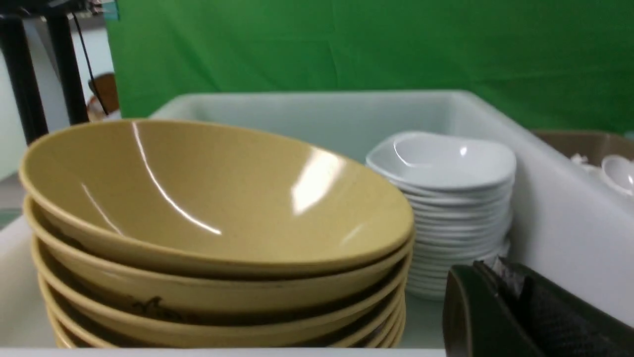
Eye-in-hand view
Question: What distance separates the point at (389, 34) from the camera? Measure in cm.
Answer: About 64.1 cm.

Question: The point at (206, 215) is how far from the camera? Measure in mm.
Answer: About 344 mm.

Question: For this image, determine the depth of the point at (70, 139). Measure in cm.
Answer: About 27.9 cm.

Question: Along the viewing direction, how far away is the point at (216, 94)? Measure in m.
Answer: About 0.642 m.

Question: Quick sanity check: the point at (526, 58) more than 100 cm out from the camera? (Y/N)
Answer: N.

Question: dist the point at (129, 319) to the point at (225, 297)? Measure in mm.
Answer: About 40 mm.

